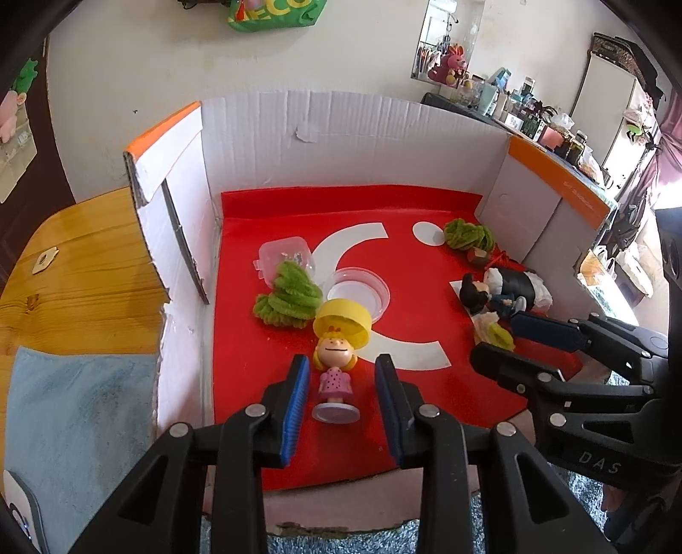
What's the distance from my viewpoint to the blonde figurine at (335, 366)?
about 12.5 cm

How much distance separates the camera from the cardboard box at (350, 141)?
about 18.0 cm

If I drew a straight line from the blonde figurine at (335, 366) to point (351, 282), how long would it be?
about 6.7 cm

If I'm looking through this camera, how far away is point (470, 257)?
about 19.9 cm

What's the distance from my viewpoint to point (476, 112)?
about 80.1 cm

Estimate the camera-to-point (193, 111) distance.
about 11.1 cm

